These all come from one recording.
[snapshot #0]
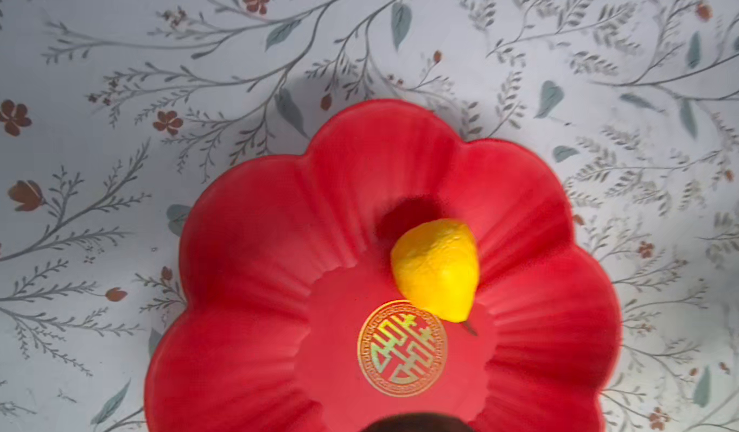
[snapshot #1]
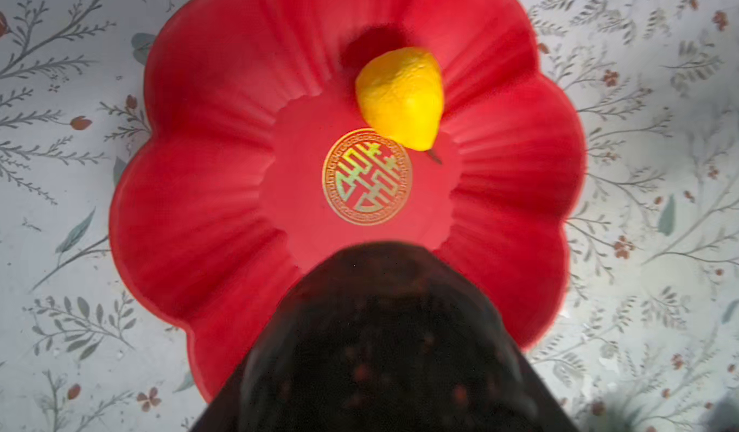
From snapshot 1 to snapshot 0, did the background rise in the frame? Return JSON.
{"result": "no"}

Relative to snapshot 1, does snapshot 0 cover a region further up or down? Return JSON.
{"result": "up"}

